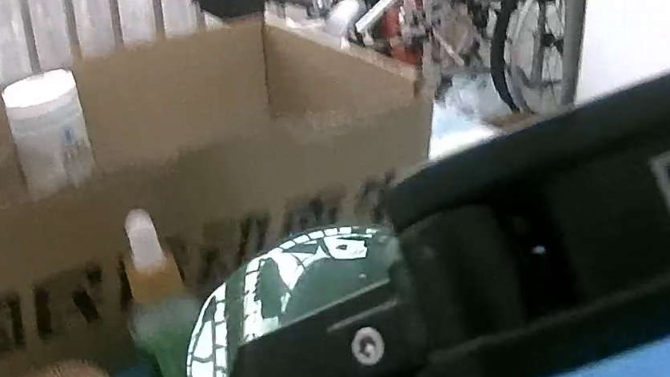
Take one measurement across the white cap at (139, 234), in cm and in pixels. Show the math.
Actual span: about 2.4 cm
Opposite edges: (130, 213), (154, 270)
Span in pixels = sqrt((154 - 130)^2 + (270 - 213)^2) = 62 px
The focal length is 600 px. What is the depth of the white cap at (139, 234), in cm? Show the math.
Depth = focal length * actual span / span in pixels = 600 * 2.4 / 62 = 23.2 cm
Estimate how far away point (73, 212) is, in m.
0.22
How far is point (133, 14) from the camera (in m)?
1.75
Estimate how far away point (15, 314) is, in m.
0.23
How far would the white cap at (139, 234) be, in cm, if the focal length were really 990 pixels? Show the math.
Depth = focal length * actual span / span in pixels = 990 * 2.4 / 62 = 38.3 cm
